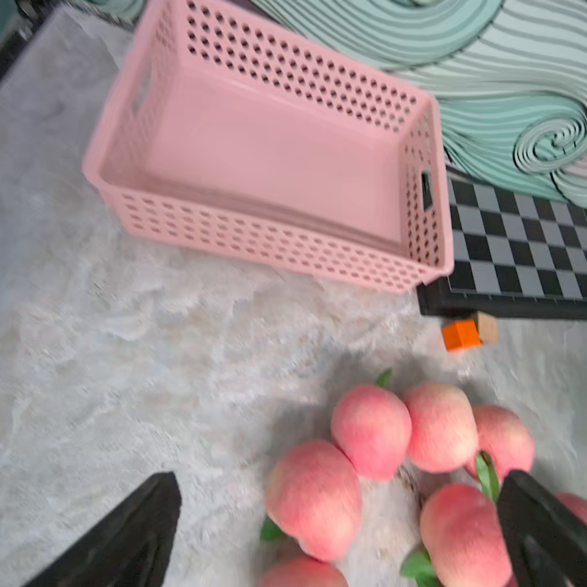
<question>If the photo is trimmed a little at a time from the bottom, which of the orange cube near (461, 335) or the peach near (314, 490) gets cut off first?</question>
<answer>the peach</answer>
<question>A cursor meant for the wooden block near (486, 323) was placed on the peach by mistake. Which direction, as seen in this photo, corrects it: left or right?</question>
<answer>right</answer>
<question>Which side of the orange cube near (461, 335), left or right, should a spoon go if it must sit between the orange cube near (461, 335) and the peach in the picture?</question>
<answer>left</answer>
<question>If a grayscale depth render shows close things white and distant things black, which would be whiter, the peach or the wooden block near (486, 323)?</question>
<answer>the peach</answer>
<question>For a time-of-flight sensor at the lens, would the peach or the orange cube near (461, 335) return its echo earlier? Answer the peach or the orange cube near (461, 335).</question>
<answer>the peach</answer>
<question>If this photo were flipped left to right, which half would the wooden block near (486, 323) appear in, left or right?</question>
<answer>left</answer>
